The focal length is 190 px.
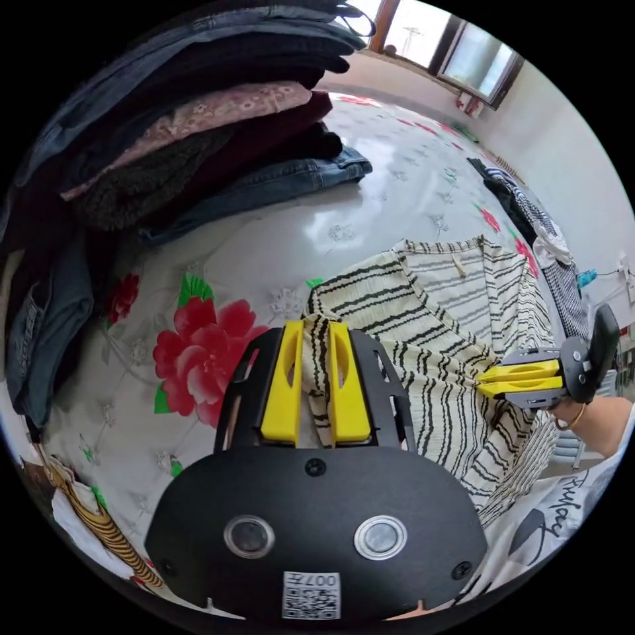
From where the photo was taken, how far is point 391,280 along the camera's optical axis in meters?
0.19

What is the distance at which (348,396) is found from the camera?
7.5 cm

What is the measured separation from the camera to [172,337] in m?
0.16

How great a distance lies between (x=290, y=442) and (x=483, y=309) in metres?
0.29

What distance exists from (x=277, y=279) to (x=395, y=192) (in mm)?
250

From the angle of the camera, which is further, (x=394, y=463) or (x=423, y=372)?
(x=423, y=372)

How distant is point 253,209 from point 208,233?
6.7cm

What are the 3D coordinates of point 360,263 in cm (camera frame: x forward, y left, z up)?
(19.1, -4.5, 6.3)

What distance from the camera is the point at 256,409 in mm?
67

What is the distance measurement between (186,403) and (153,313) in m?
0.11

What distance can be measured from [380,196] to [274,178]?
0.16m

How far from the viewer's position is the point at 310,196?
22.6 cm

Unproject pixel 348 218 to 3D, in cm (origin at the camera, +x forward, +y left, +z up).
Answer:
(22.0, -3.8, 13.6)

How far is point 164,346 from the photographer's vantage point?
15.6cm

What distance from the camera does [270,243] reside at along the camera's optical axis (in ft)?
0.65

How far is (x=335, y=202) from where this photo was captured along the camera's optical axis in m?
0.23

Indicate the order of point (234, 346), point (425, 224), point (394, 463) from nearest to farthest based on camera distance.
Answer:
point (394, 463) → point (234, 346) → point (425, 224)

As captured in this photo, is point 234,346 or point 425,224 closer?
point 234,346

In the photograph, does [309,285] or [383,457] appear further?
[309,285]

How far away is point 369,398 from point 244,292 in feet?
0.52

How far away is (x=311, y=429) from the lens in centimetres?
15.4

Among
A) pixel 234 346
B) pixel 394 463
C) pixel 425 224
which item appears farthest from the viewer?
pixel 425 224

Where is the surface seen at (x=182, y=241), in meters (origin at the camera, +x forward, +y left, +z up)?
(0.189, 0.177, 0.106)
